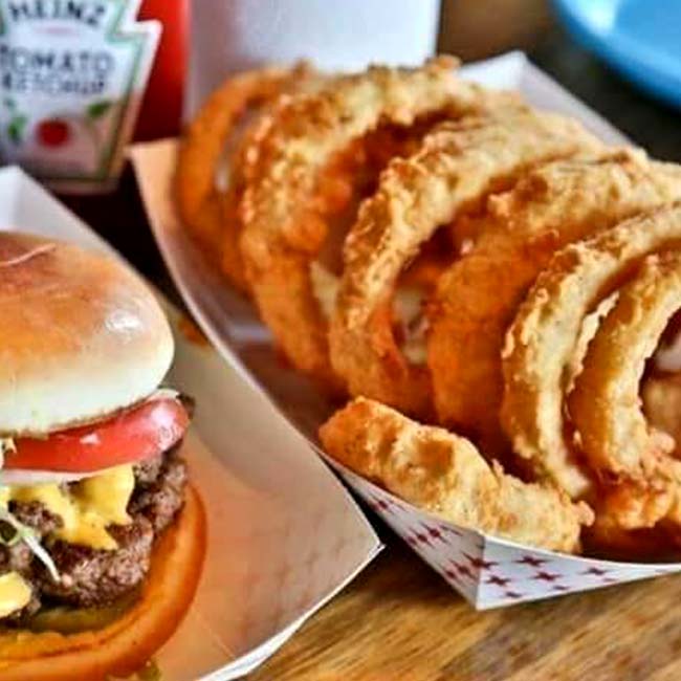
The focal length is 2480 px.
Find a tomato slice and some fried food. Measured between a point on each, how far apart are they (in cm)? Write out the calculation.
Tomato slice: at (105, 440), depth ≈ 63.4 cm
Fried food: at (307, 199), depth ≈ 72.8 cm
Gap across the image ≈ 8.4 cm
Depth gap = 72.8 - 63.4 = 9.4 cm
Total distance = √(gap across the image² + depth gap²) = √(8.4² + 9.4²) = 12.6 cm
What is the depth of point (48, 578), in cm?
63.4
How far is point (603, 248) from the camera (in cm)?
66.2
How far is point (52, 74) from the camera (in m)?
0.79
